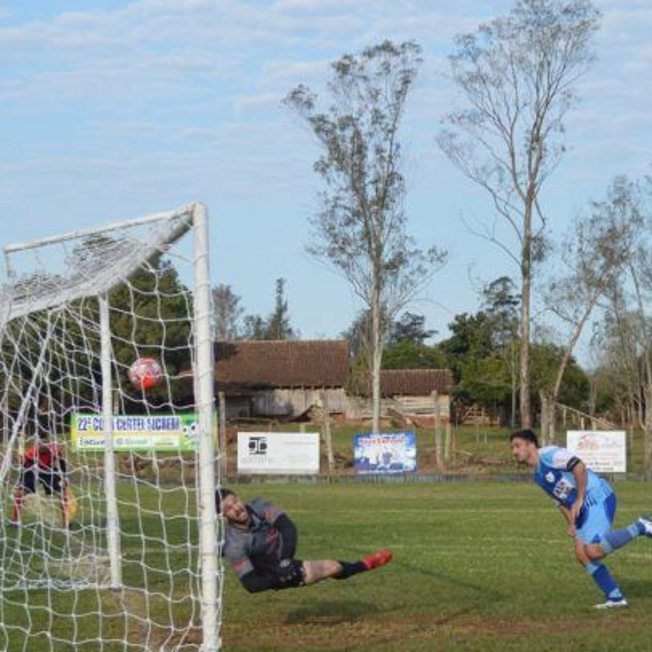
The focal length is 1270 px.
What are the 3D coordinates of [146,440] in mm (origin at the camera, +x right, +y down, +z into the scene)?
(-4939, 3167, 35018)

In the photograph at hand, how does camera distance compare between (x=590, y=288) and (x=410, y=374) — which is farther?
(x=410, y=374)

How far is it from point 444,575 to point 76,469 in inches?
167

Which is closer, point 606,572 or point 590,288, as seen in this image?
point 606,572

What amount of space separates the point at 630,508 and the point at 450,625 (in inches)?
595

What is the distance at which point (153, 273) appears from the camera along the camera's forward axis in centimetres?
1004

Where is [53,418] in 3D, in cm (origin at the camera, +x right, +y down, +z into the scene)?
(-305, 104, 1425)

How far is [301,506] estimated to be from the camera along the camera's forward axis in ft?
87.1

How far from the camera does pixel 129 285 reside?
10.0 meters

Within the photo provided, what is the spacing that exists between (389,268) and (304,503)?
24811 mm

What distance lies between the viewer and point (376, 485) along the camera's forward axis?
115ft

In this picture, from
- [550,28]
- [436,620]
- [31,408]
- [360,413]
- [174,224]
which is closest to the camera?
[174,224]

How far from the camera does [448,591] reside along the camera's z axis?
12749mm

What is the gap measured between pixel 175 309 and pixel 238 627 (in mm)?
3345

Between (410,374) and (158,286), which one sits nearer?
(158,286)

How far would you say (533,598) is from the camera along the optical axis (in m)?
12.1

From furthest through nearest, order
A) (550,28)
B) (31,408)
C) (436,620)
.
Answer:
(550,28)
(31,408)
(436,620)

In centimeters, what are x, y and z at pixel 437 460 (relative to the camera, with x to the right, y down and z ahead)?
(341, 410, 3878)

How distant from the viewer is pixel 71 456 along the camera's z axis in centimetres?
2360

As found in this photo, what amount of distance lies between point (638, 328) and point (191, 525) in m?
41.5

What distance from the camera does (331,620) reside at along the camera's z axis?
11104mm

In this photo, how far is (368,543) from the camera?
18087mm

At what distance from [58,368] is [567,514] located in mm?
5328
